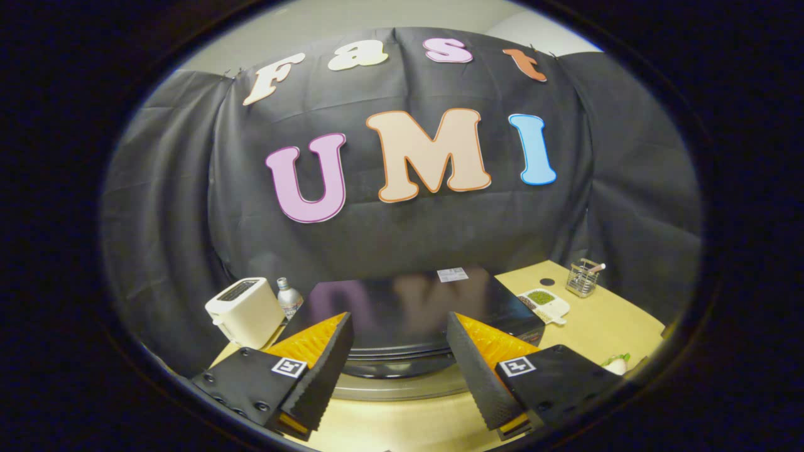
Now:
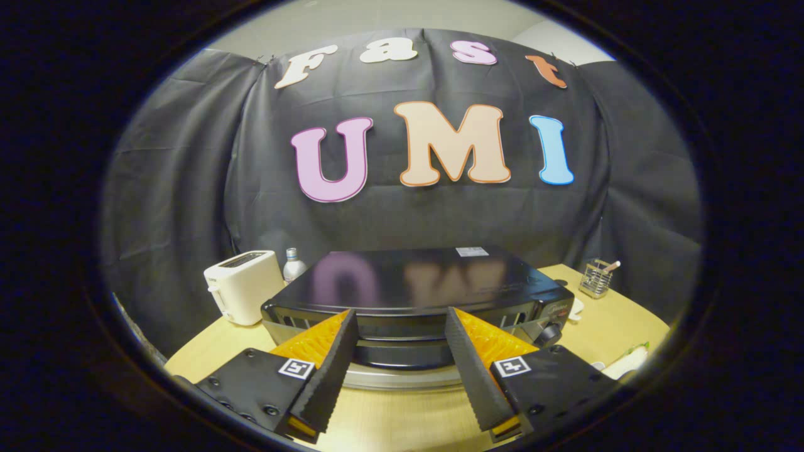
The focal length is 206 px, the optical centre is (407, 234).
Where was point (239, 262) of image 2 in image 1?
[235, 292]
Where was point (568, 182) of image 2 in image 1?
[550, 181]
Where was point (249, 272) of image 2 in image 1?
[246, 303]
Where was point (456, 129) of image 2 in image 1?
[432, 138]
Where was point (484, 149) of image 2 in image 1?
[462, 156]
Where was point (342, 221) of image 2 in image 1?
[327, 240]
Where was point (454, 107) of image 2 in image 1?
[429, 113]
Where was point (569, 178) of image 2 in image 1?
[552, 177]
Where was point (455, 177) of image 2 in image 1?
[434, 188]
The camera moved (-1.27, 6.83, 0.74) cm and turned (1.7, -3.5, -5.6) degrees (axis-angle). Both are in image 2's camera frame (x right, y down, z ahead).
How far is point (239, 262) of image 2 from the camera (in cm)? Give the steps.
Same point in image 1: (235, 292)
Lens distortion: too large to triangulate
Depth ≈ 40.7 cm
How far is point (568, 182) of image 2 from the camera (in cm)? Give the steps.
Same point in image 1: (550, 181)
Lens distortion: too large to triangulate
Depth ≈ 56.3 cm
